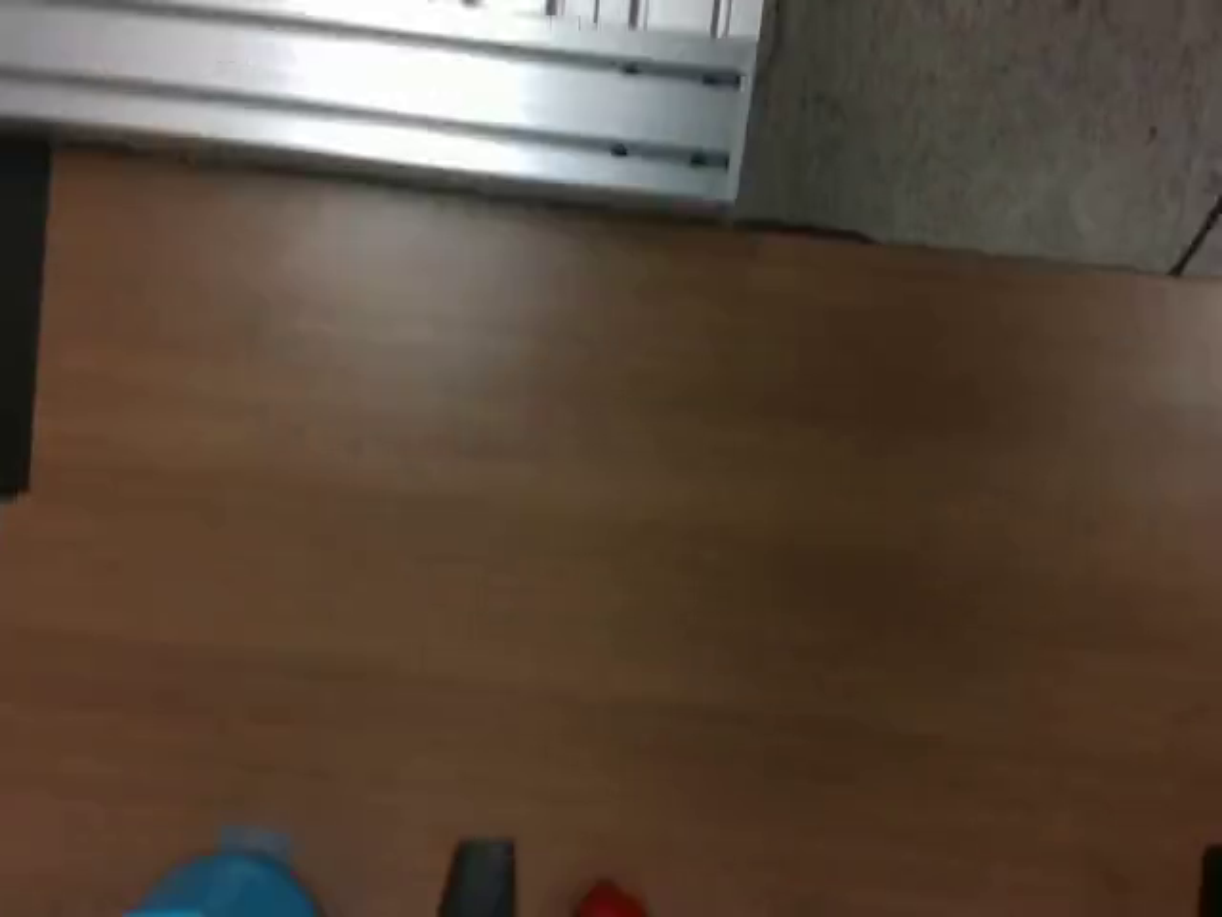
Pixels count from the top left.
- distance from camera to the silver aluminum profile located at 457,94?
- 426 millimeters
